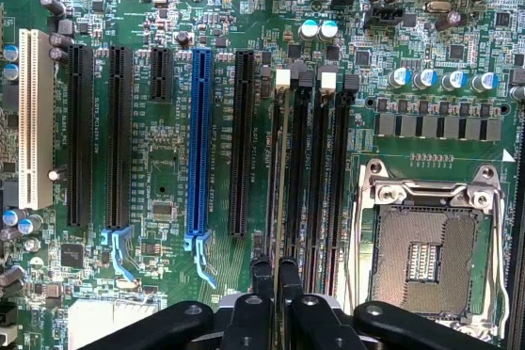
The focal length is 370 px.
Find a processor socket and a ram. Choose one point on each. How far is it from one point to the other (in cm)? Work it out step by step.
Processor socket: at (428, 252), depth ≈ 18.6 cm
Ram: at (279, 173), depth ≈ 18.2 cm
Offset in the image plane ≈ 8.6 cm
Depth offset = 18.6 − 18.2 = 0.4 cm
Distance = √(offset in the image plane² + depth offset²) = √(8.6² + 0.4²) = 8.6 cm
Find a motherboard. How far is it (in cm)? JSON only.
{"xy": [170, 173], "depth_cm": 19.0}
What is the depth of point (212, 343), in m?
0.099
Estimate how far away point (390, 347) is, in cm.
9.7
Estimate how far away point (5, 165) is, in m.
0.191
